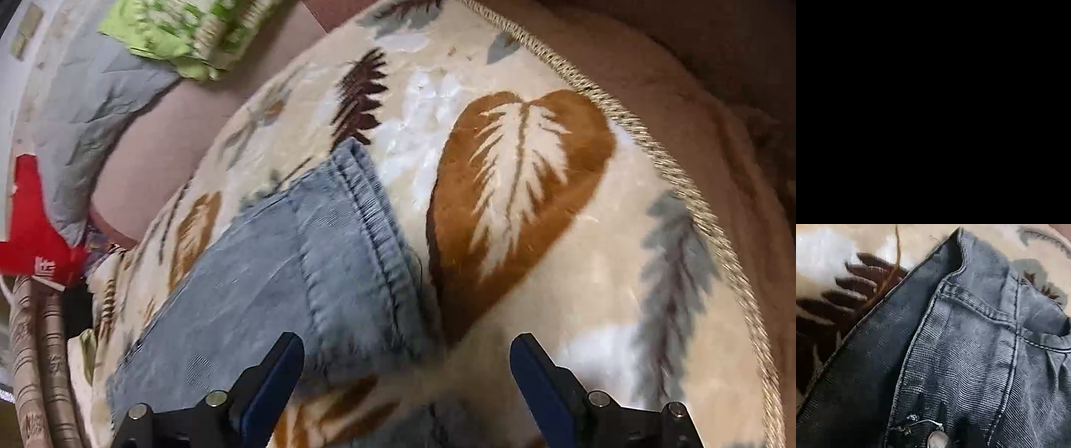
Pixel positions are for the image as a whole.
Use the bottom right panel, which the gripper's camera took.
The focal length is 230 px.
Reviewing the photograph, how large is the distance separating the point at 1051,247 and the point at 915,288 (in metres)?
0.26

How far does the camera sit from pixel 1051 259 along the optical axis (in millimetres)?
276

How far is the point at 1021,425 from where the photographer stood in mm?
123

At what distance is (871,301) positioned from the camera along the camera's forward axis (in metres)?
0.14

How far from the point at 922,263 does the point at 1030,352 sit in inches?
4.02

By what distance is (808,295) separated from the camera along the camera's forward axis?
0.11 metres

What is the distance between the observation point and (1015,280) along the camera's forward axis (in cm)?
18.6

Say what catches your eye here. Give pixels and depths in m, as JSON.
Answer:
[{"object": "metal button", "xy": [938, 444], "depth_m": 0.099}]

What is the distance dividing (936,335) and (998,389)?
4.7 cm

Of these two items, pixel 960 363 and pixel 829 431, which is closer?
pixel 829 431

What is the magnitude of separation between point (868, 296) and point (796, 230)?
62mm

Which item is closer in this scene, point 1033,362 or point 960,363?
point 960,363

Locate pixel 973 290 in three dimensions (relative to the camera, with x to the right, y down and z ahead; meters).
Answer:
(0.028, -0.032, 0.157)

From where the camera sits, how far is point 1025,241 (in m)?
0.27

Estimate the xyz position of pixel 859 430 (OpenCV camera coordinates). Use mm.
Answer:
(-34, 42, 94)

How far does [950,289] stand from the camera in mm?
149

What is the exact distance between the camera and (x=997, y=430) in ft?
0.38

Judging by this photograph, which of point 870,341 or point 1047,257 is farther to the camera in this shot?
point 1047,257
